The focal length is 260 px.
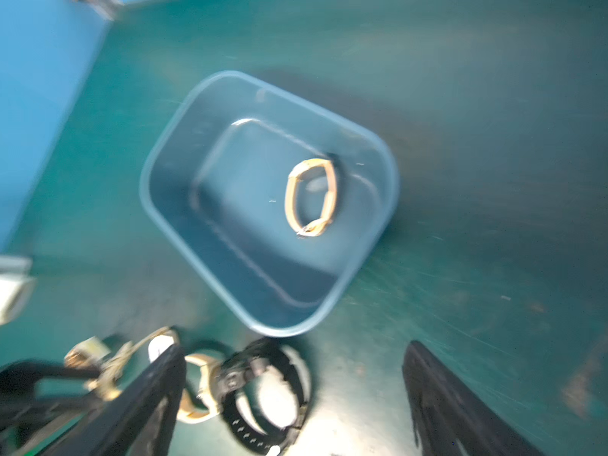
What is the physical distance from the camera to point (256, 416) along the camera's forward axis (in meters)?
0.24

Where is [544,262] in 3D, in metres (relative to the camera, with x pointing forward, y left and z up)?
(0.202, -0.176, -0.023)

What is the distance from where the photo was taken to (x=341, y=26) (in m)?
0.31

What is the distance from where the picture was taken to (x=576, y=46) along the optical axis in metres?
0.23

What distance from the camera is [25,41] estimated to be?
43.3cm

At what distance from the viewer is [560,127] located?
0.22 meters

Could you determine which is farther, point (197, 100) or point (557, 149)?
point (197, 100)

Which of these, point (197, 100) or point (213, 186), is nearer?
point (197, 100)

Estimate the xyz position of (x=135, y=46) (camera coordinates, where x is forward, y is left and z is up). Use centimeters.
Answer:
(46.9, 33.2, 33.4)

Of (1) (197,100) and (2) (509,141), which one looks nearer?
(2) (509,141)

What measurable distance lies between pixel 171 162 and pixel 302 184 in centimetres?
14.6

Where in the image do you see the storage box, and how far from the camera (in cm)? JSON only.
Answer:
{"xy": [160, 205], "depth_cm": 25.1}

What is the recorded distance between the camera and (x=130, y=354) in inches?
11.89

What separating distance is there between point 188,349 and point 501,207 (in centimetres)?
32.7

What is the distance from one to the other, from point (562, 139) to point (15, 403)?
1.407 ft

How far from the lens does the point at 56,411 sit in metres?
0.17

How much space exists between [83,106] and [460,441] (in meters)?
0.71

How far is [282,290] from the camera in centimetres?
26.0
